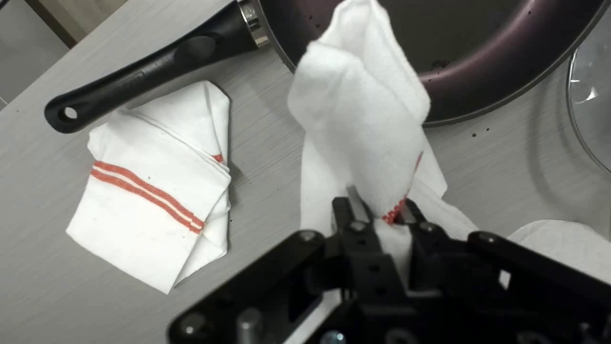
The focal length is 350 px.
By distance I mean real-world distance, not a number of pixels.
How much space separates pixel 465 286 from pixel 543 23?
1.123 ft

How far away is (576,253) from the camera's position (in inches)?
16.99

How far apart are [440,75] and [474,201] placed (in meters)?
0.17

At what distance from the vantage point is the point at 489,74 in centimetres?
35.3

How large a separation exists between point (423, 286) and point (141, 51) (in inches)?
13.61

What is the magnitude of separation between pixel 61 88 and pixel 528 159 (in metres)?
0.52

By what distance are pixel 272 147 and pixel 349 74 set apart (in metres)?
0.26

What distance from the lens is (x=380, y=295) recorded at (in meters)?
0.09

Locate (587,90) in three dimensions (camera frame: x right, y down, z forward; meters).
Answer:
(0.300, -0.088, 0.374)

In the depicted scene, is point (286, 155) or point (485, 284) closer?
point (485, 284)

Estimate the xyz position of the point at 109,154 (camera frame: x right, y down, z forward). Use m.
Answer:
(-0.207, -0.020, 0.369)

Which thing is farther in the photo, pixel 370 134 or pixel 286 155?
pixel 286 155

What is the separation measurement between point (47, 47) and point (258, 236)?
1088 mm

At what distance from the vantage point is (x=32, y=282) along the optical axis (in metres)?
0.47

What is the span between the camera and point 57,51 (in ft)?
3.67

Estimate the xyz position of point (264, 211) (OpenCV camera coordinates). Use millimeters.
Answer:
(-52, 48, 431)

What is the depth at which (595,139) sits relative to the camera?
0.40 metres

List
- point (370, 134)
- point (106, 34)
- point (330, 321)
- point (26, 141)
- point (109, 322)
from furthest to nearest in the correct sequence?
point (109, 322)
point (26, 141)
point (106, 34)
point (370, 134)
point (330, 321)

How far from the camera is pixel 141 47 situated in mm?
344

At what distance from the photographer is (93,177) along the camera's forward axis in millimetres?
385

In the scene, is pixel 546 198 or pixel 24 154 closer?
pixel 24 154

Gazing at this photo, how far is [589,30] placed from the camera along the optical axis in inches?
11.70

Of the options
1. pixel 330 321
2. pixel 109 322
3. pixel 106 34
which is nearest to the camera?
pixel 330 321
